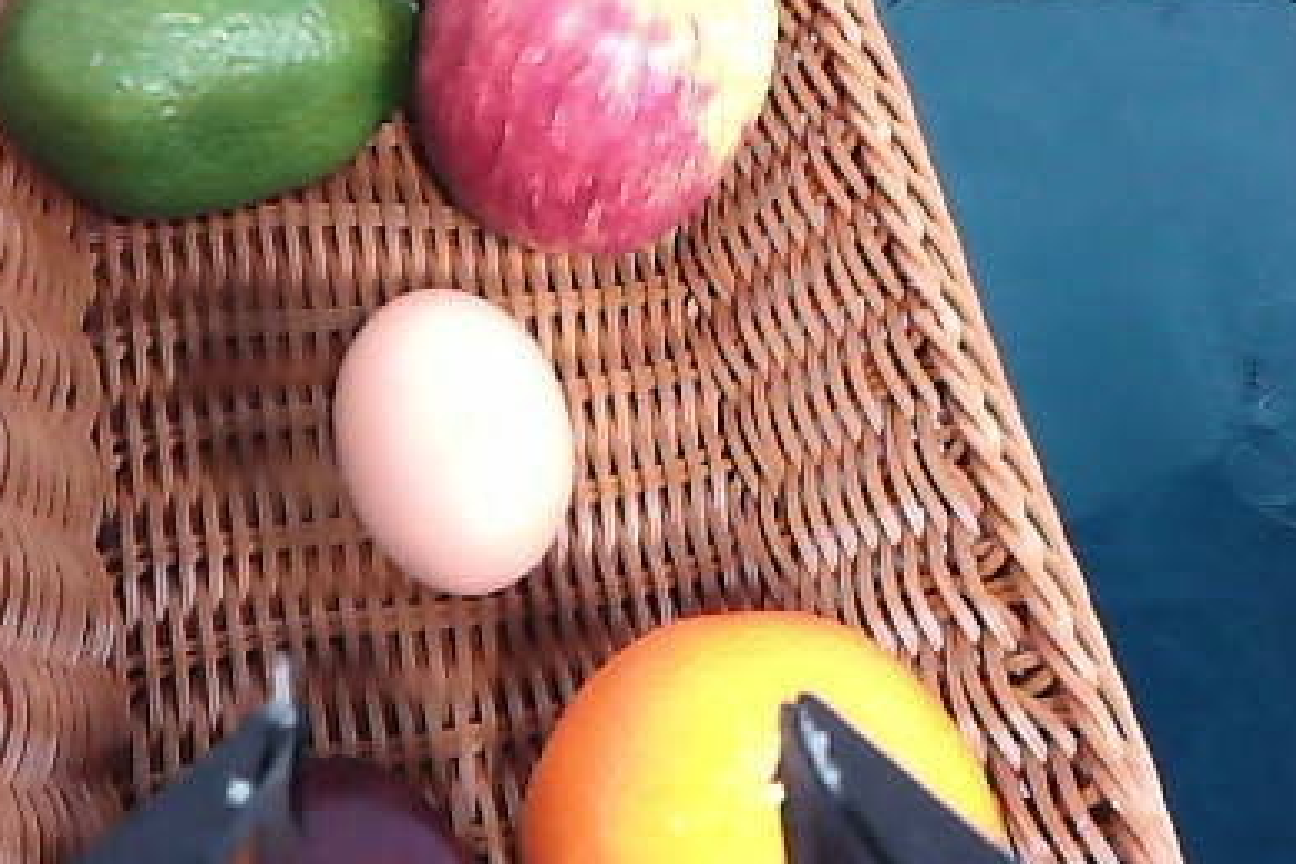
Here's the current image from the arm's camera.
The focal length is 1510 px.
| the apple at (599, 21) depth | 27 centimeters |
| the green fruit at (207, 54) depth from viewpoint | 27 centimeters |
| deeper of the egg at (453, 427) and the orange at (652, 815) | the egg |
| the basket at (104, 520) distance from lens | 28 centimeters |
